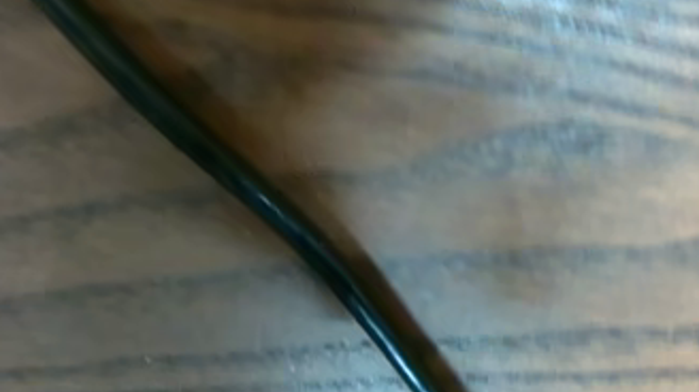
The surface at (69,371) is how far from the camera in inches?
Answer:
about 4.6in
Report the depth value at the surface at (222,162). Answer in inches.
Answer:
about 4.0in
how far away is the surface at (538,186) from the camera in this shot
Answer in inches.
Answer:
about 4.0in
how far the surface at (538,186) from the surface at (655,282)
Answer in inches.
Answer:
about 1.1in
